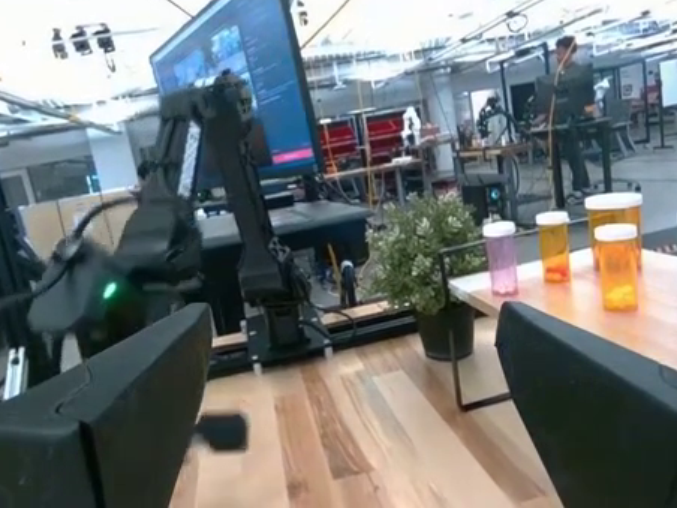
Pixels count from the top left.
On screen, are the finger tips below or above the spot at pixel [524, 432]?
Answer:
above
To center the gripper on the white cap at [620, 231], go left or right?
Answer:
right
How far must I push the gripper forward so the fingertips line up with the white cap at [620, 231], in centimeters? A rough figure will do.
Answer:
23
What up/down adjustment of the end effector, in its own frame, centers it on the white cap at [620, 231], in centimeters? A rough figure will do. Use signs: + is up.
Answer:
-6
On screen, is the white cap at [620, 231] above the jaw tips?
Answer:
yes
